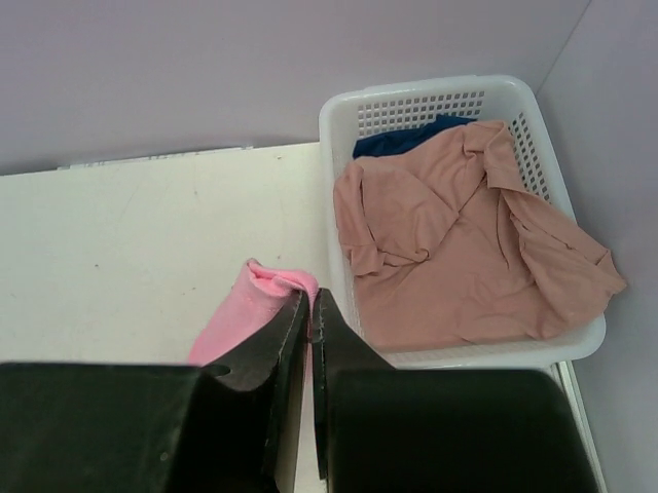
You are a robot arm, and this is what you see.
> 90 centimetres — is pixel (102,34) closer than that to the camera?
yes
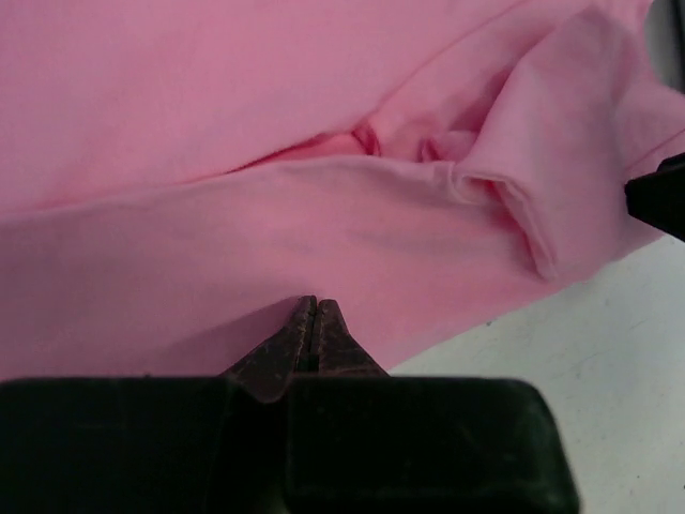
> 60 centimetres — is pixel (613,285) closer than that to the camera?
yes
